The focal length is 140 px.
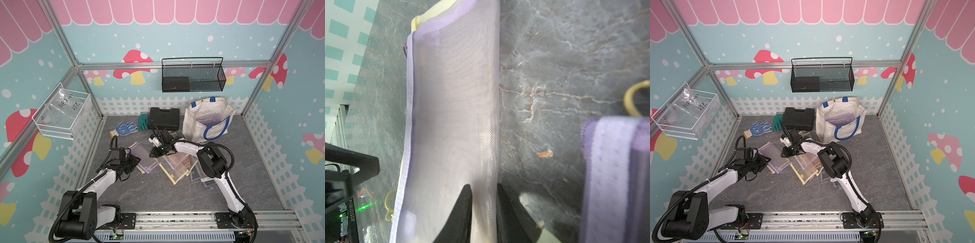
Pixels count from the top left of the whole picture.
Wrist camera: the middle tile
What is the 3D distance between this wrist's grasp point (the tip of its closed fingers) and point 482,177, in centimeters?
1.1

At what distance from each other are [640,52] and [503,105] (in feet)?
0.228

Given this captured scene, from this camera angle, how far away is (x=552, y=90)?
0.081 metres

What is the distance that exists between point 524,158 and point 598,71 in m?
0.060

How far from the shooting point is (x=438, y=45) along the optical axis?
5.09 inches

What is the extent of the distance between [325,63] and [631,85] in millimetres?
556

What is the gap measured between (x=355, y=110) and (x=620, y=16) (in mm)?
447

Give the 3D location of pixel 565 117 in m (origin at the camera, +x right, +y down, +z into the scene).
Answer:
(0.043, -0.002, 0.077)

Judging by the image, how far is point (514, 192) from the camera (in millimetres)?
92

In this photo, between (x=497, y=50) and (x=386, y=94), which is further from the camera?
(x=386, y=94)

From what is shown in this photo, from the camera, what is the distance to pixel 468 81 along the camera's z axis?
0.110 m

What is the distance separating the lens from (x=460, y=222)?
65mm

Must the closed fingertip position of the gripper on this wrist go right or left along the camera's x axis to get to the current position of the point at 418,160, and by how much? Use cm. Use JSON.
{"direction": "left", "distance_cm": 7.5}

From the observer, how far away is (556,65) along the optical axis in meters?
0.080

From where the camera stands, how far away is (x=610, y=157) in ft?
0.162

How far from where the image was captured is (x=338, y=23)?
0.982ft

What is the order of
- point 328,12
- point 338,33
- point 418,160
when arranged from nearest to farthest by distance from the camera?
1. point 418,160
2. point 328,12
3. point 338,33

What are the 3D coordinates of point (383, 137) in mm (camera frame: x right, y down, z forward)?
(-168, 24, 217)

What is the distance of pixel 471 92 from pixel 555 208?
90 millimetres

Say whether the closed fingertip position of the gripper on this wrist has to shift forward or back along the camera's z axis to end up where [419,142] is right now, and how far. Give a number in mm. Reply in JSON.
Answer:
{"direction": "forward", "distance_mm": 53}

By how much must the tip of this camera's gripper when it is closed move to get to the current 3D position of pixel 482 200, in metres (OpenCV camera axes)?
(-0.002, 0.004, 0.002)

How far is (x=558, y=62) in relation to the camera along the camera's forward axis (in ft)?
0.262

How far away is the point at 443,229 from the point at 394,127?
7.18 inches

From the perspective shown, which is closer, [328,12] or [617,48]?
[617,48]

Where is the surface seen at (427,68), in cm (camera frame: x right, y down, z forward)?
(-6.3, -5.2, 14.0)

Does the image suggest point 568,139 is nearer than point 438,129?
Yes

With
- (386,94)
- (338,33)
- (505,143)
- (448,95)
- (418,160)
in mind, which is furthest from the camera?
(338,33)
